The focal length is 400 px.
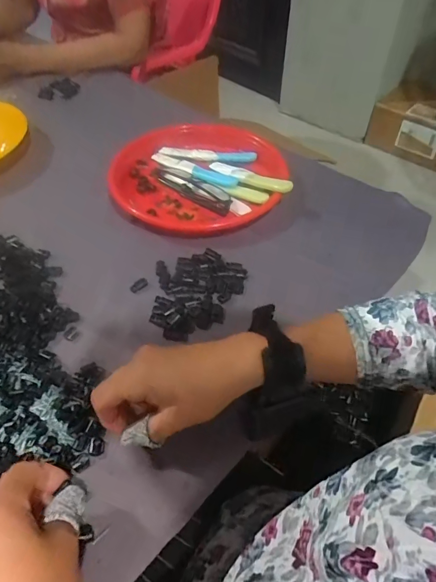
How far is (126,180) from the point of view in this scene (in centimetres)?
59.3

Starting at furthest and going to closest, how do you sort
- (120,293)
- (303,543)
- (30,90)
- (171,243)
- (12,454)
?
(30,90) → (171,243) → (120,293) → (12,454) → (303,543)

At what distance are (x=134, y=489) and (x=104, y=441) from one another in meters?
0.052

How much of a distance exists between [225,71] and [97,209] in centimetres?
223.0

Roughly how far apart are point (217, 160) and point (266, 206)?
0.138 m

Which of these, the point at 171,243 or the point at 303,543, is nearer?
the point at 303,543

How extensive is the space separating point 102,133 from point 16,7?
48.0cm

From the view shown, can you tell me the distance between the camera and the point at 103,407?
1.025ft

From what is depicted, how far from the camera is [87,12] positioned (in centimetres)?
91.5

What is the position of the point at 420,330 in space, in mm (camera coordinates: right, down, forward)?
(171, 33, 334)

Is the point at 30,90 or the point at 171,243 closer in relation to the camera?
the point at 171,243

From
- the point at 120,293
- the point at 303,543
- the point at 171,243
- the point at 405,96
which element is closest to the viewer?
the point at 303,543

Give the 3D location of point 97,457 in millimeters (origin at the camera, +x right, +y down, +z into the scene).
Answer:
(-106, 146, 347)

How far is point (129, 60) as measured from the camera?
942 millimetres

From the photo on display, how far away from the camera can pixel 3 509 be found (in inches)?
8.94

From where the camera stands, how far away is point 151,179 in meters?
0.602

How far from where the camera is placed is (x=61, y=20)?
977mm

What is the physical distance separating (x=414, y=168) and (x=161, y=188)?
4.463ft

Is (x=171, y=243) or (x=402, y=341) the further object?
(x=171, y=243)

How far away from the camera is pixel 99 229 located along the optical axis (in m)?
0.550

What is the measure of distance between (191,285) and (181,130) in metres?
0.349

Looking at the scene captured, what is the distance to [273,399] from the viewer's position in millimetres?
340

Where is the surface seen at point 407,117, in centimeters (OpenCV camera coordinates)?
(77.2, -70.7, 161.4)
